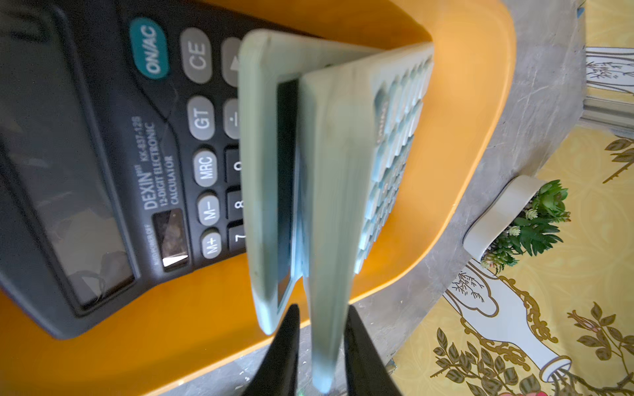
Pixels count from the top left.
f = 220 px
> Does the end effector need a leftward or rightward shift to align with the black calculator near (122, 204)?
left
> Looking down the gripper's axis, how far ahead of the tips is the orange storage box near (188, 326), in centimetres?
1
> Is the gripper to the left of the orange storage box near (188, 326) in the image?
No
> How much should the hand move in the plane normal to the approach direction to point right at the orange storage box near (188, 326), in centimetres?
left by 7, down by 2
